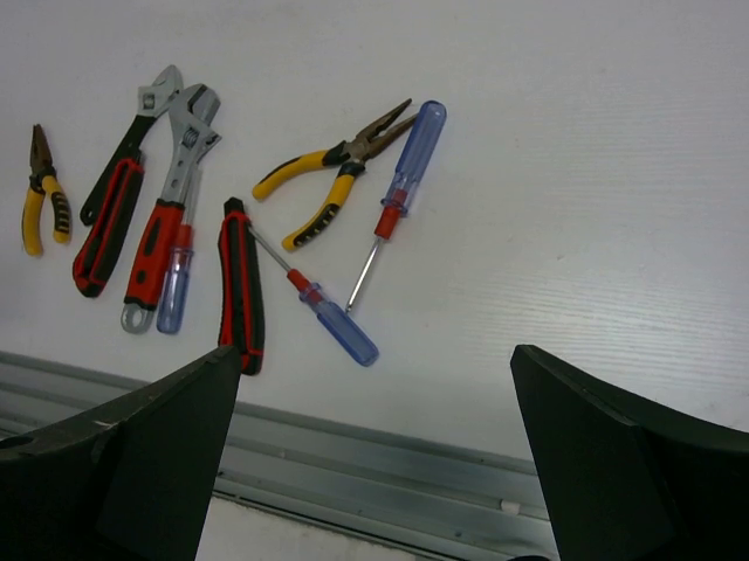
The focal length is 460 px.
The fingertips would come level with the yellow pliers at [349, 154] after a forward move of 26.1 cm.
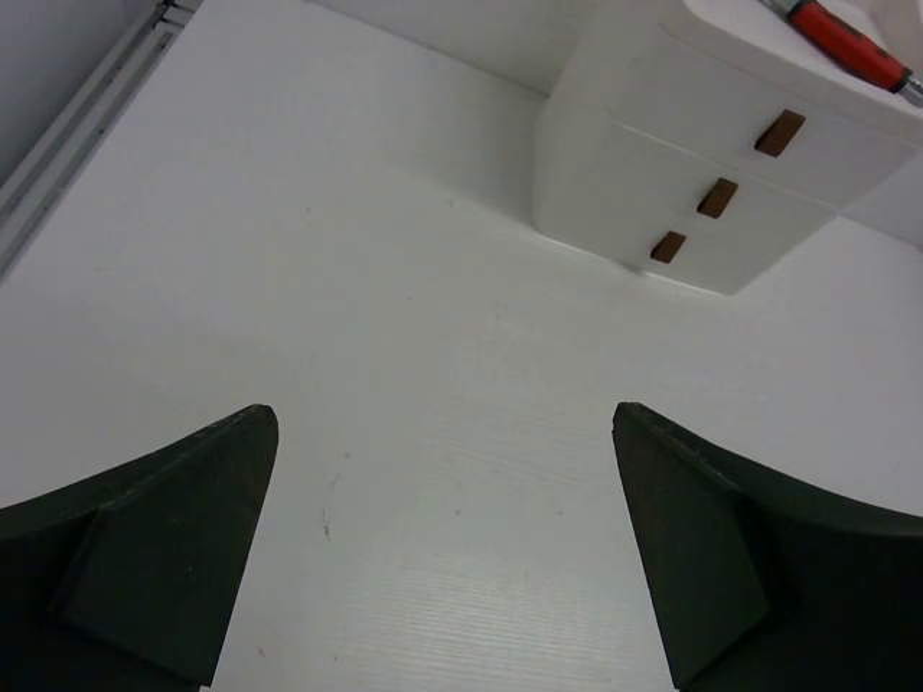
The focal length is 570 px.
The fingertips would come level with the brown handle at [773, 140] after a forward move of 34.1 cm.
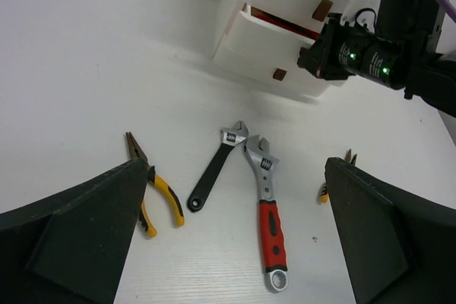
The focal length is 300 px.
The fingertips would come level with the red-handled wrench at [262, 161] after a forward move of 20.5 cm.
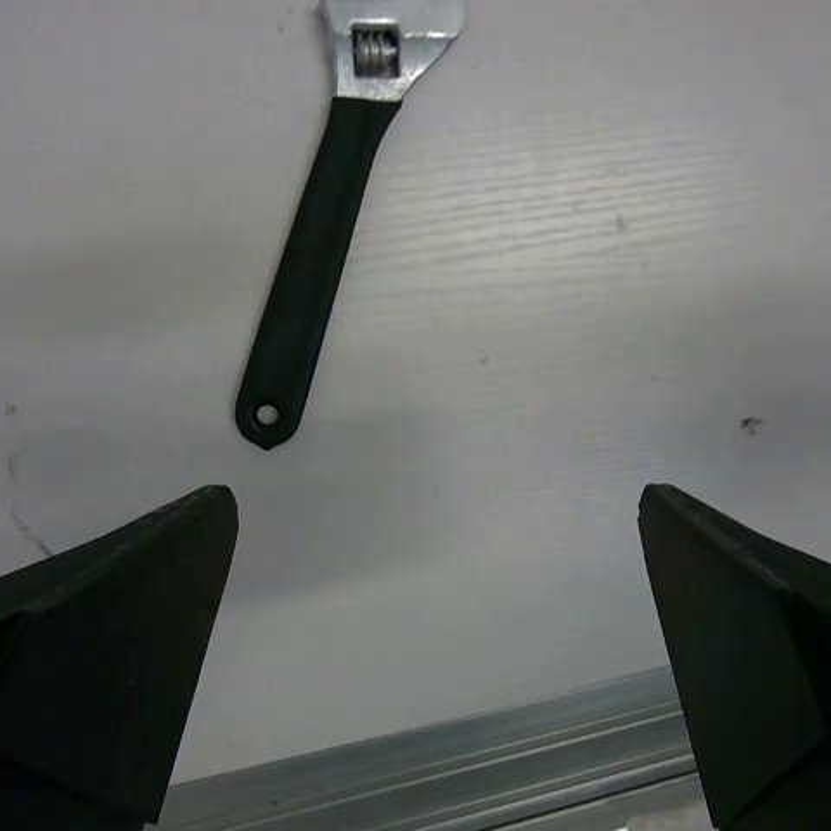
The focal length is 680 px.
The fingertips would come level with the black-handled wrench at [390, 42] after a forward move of 16.6 cm.
